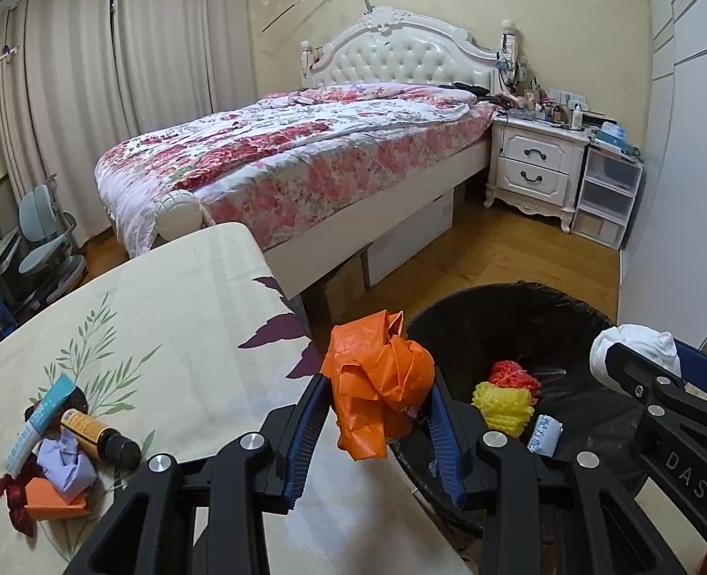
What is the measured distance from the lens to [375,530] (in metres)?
0.114

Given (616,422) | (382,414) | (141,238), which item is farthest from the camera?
(141,238)

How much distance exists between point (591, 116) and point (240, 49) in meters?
3.036

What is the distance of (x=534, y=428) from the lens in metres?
0.264

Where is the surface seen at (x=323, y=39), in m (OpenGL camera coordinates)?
(-0.304, 2.208, -2.202)

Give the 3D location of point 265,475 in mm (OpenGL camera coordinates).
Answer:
(-22, -45, -66)

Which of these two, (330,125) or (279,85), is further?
(279,85)

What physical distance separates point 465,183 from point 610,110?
3.615 ft

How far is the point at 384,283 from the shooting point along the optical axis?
1254mm

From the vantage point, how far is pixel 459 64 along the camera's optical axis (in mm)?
1631

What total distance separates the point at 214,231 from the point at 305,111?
1109 mm

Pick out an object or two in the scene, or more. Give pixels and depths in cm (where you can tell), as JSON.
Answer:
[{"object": "pale blue tube", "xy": [39, 423]}, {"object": "lilac crumple", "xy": [67, 464]}, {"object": "dark-capped orange bottle", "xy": [99, 436]}, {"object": "floral-quilted bed", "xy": [319, 160], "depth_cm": 74.6}, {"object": "white nightstand", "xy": [538, 168], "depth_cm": 139.1}, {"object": "crumpled orange plastic bag", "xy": [379, 384], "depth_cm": 9.4}]

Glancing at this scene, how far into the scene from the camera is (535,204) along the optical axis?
1.522m

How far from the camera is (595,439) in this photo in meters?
0.223

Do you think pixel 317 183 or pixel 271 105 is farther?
pixel 271 105

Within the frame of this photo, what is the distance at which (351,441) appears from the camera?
0.283 feet

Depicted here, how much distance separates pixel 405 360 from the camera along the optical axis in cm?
10.0

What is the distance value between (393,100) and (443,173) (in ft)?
1.657
